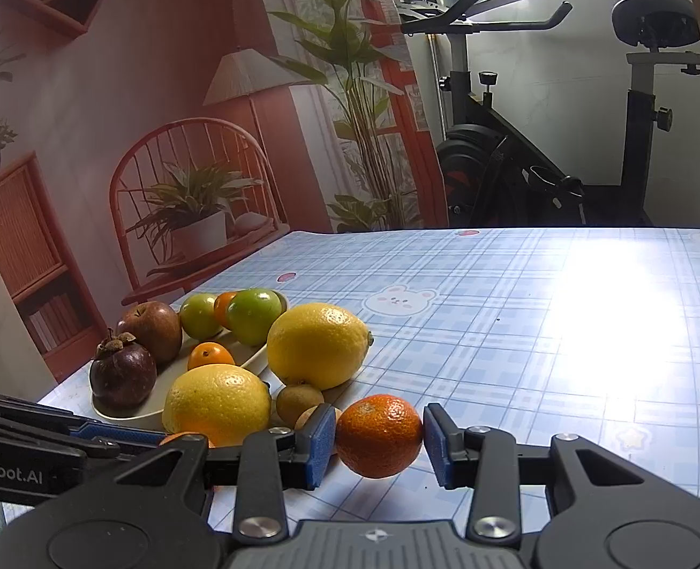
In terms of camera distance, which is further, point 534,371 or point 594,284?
point 594,284

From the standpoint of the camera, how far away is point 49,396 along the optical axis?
379 millimetres

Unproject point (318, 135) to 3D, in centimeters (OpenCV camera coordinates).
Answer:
(-8.4, -38.6, 99.0)

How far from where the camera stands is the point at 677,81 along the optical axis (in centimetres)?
68.0

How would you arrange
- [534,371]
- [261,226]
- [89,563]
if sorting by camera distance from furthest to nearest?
[261,226] → [534,371] → [89,563]

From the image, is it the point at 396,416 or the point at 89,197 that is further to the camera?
the point at 89,197

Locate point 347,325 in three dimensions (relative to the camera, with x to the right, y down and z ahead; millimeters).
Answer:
(-2, 24, 236)

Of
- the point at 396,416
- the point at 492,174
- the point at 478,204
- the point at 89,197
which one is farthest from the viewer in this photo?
the point at 478,204

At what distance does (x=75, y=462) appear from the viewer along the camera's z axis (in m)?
0.089

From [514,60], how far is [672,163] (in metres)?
0.624

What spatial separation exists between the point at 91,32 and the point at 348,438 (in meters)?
1.040

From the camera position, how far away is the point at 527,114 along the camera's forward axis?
118.6cm

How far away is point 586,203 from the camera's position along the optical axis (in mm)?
836

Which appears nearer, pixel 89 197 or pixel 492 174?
pixel 89 197

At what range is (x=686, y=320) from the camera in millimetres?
189

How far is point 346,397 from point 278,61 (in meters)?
0.929

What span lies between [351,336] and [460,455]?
5.59 inches

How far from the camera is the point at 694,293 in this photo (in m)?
0.207

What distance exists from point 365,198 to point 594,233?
2.572 ft

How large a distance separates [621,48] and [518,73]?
407mm

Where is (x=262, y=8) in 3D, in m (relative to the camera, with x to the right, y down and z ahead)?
(-0.234, -0.711, 0.832)

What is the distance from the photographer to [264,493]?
0.213 ft

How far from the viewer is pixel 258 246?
3.214ft
